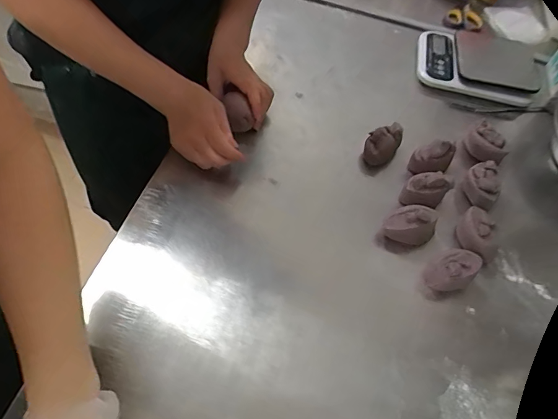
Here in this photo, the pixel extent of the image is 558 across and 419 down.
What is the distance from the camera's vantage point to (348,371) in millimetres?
458

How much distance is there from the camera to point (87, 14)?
1.556 feet

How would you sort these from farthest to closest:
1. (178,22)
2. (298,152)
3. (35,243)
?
1. (298,152)
2. (178,22)
3. (35,243)

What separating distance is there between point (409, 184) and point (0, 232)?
0.461 meters

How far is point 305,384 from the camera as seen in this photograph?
1.472 feet

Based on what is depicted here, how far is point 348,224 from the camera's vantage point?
2.299 ft

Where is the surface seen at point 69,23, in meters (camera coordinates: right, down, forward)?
(-0.237, -0.209, 0.470)

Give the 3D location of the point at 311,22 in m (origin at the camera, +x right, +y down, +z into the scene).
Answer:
(0.061, -0.355, 0.794)

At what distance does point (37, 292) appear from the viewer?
30.9 cm

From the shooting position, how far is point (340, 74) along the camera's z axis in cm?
69.5

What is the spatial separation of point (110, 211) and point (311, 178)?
49.0 cm

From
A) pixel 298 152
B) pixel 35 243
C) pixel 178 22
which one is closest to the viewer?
pixel 35 243

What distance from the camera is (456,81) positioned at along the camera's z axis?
0.702m

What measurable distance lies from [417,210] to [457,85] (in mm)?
299

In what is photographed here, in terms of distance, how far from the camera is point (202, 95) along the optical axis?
53.6 centimetres

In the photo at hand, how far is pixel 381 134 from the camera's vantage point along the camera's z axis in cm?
60.4

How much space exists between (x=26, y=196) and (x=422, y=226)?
1.382ft

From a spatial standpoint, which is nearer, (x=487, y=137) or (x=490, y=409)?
(x=490, y=409)

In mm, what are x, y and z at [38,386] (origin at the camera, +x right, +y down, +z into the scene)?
(-184, 135, 318)

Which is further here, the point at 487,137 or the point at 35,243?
the point at 487,137

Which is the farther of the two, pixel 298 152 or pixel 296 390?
pixel 298 152

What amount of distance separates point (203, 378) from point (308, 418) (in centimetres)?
11.7

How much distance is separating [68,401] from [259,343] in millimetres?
199
